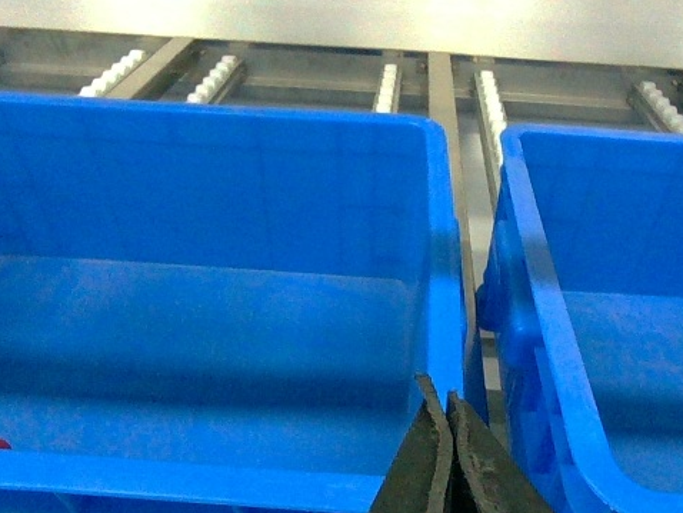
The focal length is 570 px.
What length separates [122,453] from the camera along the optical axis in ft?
1.31

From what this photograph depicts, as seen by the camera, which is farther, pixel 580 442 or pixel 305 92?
pixel 305 92

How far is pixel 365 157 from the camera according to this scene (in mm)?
454

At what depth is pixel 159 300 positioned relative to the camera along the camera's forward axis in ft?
1.69

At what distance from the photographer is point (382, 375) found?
0.44 metres

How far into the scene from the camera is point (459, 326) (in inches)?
10.19

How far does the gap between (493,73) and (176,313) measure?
765mm

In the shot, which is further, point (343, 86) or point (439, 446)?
point (343, 86)

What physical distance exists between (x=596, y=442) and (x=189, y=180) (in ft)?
1.26

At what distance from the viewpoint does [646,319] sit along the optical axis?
485mm

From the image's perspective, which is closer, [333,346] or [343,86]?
[333,346]

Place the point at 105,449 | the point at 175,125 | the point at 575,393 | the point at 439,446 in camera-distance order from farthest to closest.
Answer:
the point at 175,125 > the point at 105,449 > the point at 575,393 > the point at 439,446

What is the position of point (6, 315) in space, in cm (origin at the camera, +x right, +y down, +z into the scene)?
(-28.3, 5.1, 50.6)

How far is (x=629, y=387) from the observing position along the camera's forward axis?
1.417ft

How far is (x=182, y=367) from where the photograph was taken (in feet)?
1.51

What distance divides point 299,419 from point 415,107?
631 mm

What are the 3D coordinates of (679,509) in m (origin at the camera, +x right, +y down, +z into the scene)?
(0.113, 0.085, 0.177)

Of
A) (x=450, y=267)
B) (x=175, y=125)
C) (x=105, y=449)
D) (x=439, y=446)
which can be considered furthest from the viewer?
(x=175, y=125)

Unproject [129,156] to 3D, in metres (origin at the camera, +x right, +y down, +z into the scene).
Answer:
(-0.171, -0.080, 0.482)

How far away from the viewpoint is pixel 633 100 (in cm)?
99.4

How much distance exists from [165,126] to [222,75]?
57.6 centimetres

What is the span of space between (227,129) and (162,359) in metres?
0.19

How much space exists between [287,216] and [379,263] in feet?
0.30
